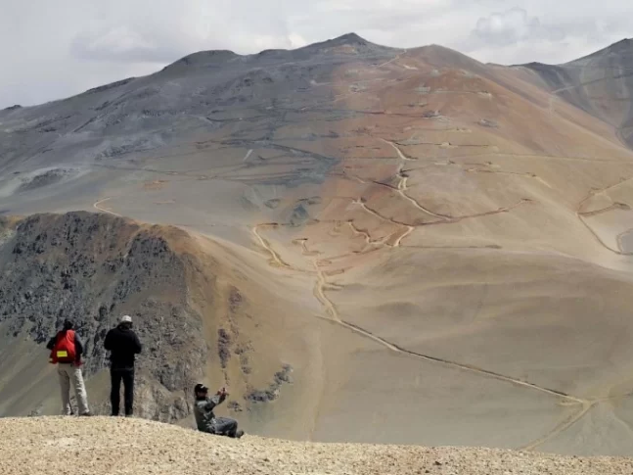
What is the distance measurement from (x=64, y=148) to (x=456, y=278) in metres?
44.4

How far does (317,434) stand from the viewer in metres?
28.1

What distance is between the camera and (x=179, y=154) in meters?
63.7

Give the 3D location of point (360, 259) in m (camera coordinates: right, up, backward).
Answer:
(2.06, -1.01, -43.12)

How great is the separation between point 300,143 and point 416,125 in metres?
7.91

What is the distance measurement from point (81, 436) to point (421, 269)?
95.2 ft

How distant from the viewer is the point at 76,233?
4134cm

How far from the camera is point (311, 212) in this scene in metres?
51.5

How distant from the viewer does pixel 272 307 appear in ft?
114

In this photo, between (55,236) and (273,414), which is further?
(55,236)

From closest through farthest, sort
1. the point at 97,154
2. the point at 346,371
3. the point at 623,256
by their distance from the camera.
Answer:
the point at 346,371 → the point at 623,256 → the point at 97,154

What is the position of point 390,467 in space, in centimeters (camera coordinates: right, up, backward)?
(88, -271, -1089)

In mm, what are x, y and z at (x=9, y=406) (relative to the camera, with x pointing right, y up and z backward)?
(-10848, -5977, -32432)

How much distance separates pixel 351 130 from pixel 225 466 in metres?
54.9

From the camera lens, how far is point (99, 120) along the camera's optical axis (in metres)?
78.3

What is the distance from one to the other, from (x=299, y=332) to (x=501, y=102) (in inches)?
1554

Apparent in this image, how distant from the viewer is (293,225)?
49458mm

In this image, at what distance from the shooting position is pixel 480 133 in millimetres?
60542

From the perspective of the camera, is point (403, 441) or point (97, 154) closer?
point (403, 441)

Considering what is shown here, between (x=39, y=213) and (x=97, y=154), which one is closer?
(x=39, y=213)

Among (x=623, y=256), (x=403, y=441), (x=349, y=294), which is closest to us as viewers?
(x=403, y=441)

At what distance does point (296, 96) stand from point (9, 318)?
38.6m

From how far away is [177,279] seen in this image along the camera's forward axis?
111 feet
